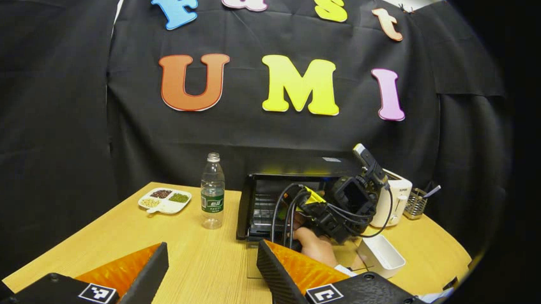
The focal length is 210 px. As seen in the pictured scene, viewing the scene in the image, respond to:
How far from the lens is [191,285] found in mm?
269

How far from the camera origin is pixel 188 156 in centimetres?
82.2

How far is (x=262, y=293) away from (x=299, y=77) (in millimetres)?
887

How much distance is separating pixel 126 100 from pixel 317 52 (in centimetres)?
91.7

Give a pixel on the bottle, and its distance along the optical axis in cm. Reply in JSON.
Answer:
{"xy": [212, 191], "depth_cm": 46.2}

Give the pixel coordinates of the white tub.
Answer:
[380, 255]

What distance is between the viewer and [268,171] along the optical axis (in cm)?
42.1

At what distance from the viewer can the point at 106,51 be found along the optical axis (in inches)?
22.35

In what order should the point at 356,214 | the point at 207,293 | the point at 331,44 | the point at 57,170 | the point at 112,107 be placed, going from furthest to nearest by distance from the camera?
the point at 331,44, the point at 112,107, the point at 57,170, the point at 356,214, the point at 207,293

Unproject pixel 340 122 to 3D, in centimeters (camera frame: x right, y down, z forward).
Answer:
(32.7, -15.2, 89.9)

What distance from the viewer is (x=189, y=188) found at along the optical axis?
0.717m

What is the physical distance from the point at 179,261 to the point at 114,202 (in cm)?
67.2

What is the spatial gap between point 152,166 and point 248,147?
44.6 centimetres

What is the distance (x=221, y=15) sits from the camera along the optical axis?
2.427 ft

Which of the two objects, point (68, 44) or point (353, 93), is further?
point (353, 93)

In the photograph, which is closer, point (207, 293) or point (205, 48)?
point (207, 293)

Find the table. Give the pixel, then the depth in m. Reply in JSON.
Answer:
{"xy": [206, 281], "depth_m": 0.287}

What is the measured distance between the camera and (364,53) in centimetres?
85.0

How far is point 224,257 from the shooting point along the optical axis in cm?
36.8

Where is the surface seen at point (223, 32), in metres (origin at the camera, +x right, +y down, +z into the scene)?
(-0.172, -0.616, 0.764)
